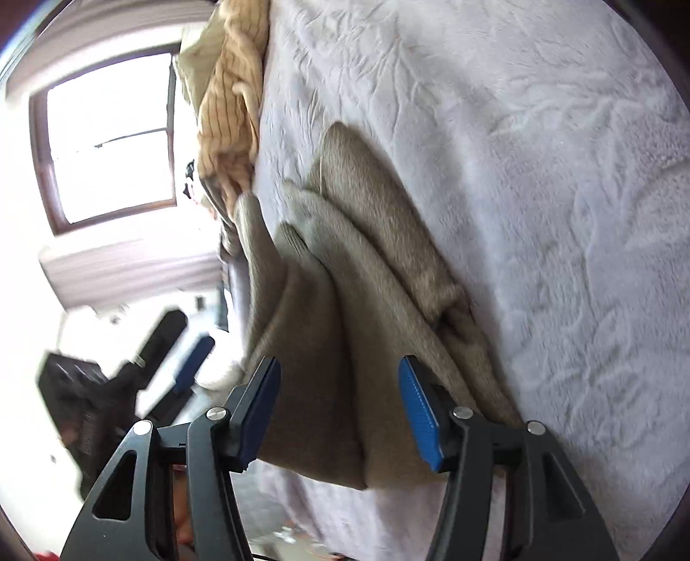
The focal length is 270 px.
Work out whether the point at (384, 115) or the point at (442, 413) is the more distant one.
The point at (384, 115) is farther.
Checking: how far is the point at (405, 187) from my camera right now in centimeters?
12.2 cm.
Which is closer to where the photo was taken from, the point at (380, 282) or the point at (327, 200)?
The point at (380, 282) is nearer.
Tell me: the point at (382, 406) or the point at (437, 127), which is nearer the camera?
The point at (437, 127) sits closer.
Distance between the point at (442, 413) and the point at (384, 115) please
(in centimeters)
About 14.4 cm.
